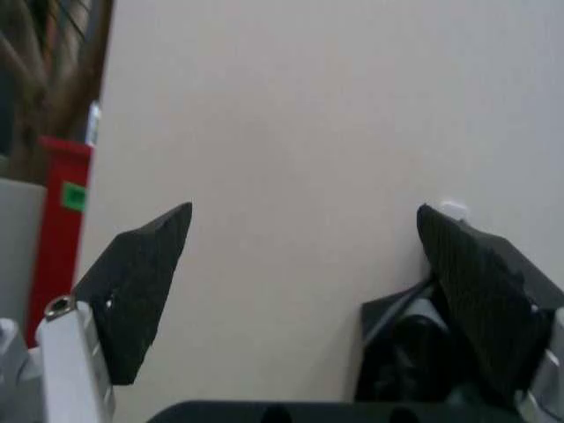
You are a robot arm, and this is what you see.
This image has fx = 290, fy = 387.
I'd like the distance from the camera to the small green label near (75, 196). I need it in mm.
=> 580 millimeters from the camera.
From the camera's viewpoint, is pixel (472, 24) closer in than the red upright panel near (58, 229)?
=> Yes
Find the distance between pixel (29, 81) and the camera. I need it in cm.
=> It's roughly 73.3 centimeters from the lens.
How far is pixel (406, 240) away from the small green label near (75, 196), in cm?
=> My estimate is 64.4 centimeters.
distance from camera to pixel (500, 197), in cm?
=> Approximately 48.7 centimeters.
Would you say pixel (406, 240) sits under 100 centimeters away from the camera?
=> Yes
